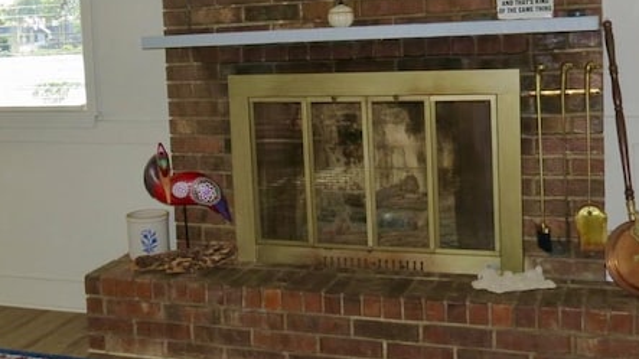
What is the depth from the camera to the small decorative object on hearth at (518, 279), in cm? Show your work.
Edge pixels: (472, 285), (553, 281)
Real span parallel to the image plane ≈ 27.1 cm
Apparent span = sqrt((553 - 472)^2 + (285 - 281)^2) = 81 px
Focal length ≈ 800 px
Depth = focal length * real span / apparent span = 800 * 27.1 / 81 = 267.7 cm
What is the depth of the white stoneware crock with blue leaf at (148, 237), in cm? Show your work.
Edge pixels: (148, 208), (148, 256)
Real span parallel to the image plane ≈ 18.5 cm
Apparent span = 256 - 208 = 48 px
Depth = focal length * real span / apparent span = 800 * 18.5 / 48 = 308.3 cm
